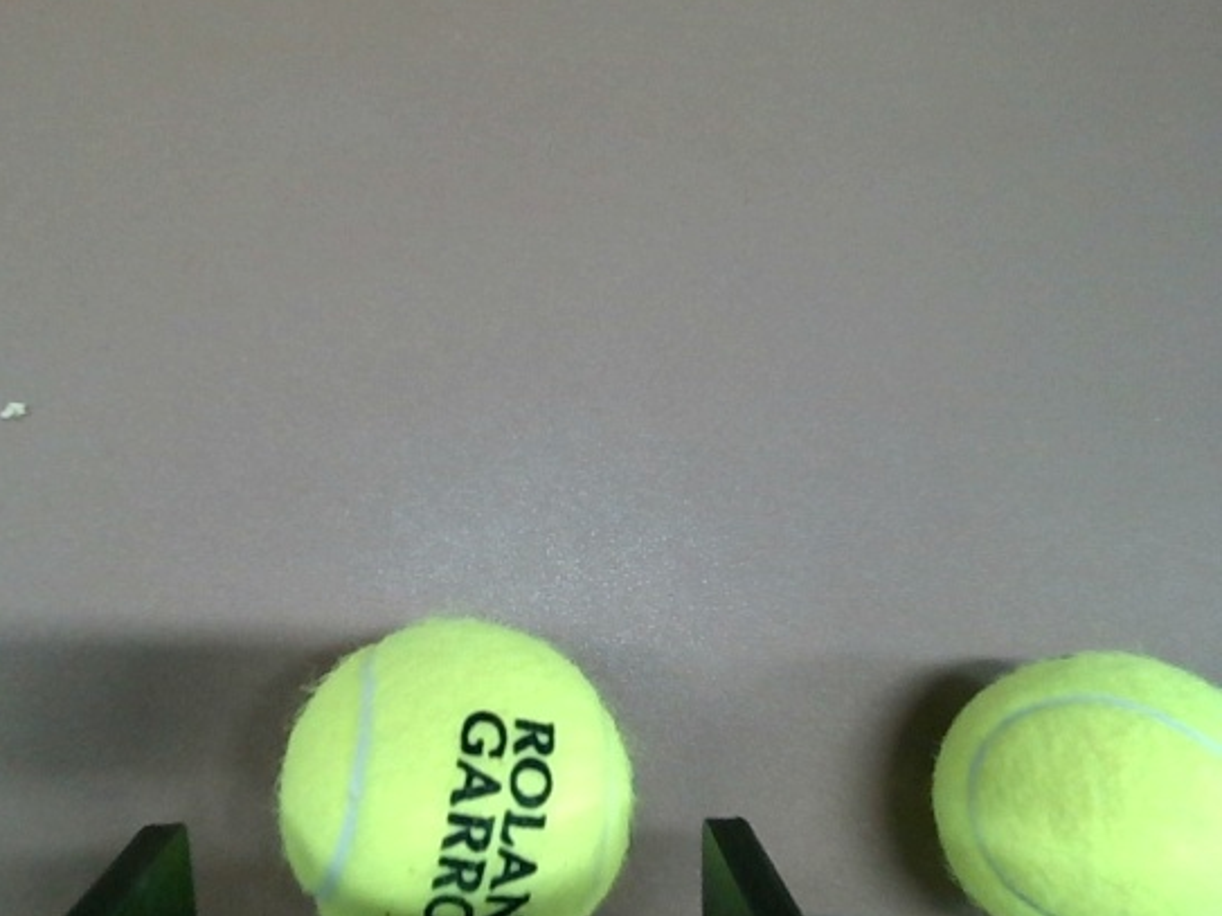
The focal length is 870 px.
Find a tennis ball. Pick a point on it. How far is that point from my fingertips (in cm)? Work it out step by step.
Where the fingertips would meet: at (449, 849), depth ≈ 16.4 cm
Tennis ball: at (453, 793), depth ≈ 14.9 cm
Ahead = object depth − fingertip depth = 14.9 − 16.4 = -1.5 cm
Right of the fingertips ≈ 0.2 cm
Down from the fingertips ≈ -1.5 cm
Total distance = √(ahead² + right² + down²) = √((-1.5)² + 0.2² + (-1.5)²) = 2.1 cm
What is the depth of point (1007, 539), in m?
0.229
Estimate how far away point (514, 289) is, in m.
0.220
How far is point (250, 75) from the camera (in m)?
0.218
